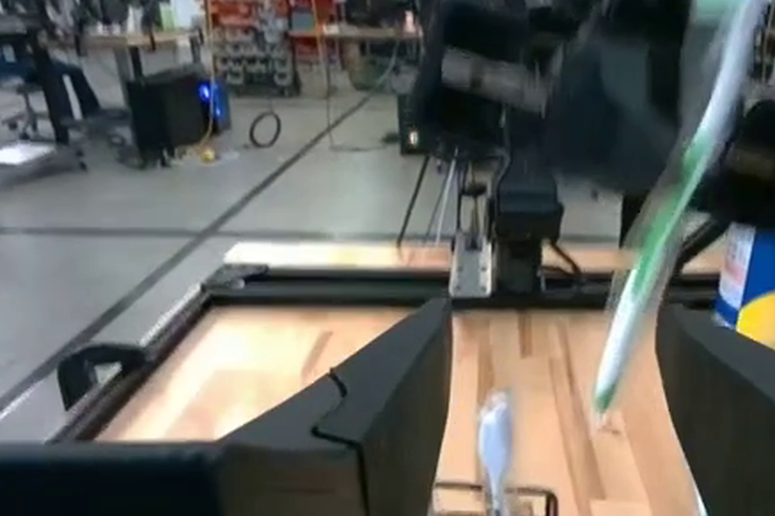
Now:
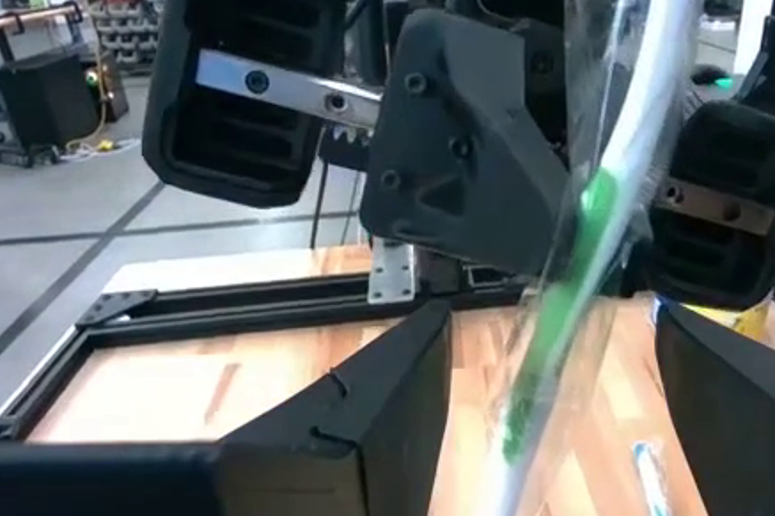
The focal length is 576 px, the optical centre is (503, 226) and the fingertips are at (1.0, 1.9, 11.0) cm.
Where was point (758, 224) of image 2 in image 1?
out of view
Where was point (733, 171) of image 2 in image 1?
out of view
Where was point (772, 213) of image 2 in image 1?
out of view
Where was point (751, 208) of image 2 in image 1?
out of view
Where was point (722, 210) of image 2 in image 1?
[769, 170]
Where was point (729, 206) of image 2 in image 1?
out of view
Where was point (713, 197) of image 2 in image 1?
[763, 162]
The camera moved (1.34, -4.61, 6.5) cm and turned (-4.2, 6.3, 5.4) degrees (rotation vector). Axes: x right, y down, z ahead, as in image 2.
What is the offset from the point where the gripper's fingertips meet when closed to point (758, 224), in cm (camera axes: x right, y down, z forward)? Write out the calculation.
Same point in image 1: out of view, so can't triangulate
Estimated depth: about 17.3 cm
Right of the camera = (x - centre x) * depth / focal length = (758 - 503) * 17.3 / 576 = 7.7 cm
Down from the camera = (y - centre y) * depth / focal length = (224 - 226) * 17.3 / 576 = -0.1 cm
From the fingertips = (right, down, depth) - fingertips = (7.7, -0.1, 17.3) - (1.0, 1.9, 11.0) = (6.7, -2.0, 6.3) cm
Is that point where the fingertips would close? no
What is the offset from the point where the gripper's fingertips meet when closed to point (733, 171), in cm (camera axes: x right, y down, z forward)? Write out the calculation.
Same point in image 1: out of view, so can't triangulate
Estimated depth: about 17.0 cm
Right of the camera = (x - centre x) * depth / focal length = (733 - 503) * 17.0 / 576 = 6.8 cm
Down from the camera = (y - centre y) * depth / focal length = (171 - 226) * 17.0 / 576 = -1.6 cm
From the fingertips = (right, down, depth) - fingertips = (6.8, -1.6, 17.0) - (1.0, 1.9, 11.0) = (5.8, -3.5, 6.0) cm
Is that point where the fingertips would close? no
